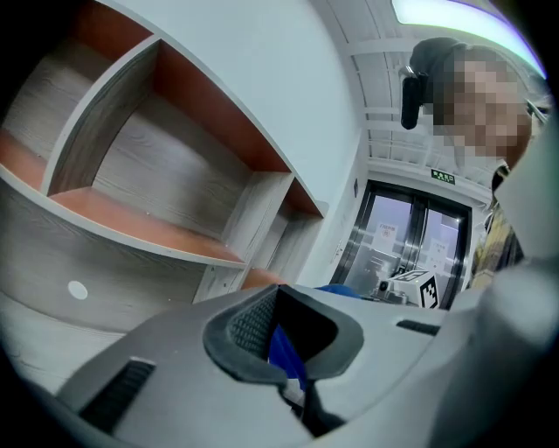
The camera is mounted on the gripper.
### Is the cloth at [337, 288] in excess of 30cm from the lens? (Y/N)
N

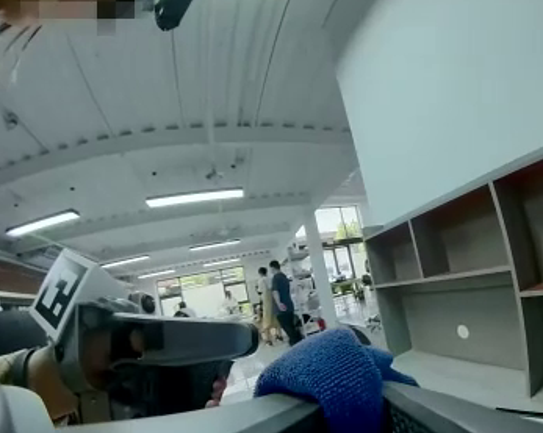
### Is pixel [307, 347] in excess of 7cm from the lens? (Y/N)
Y

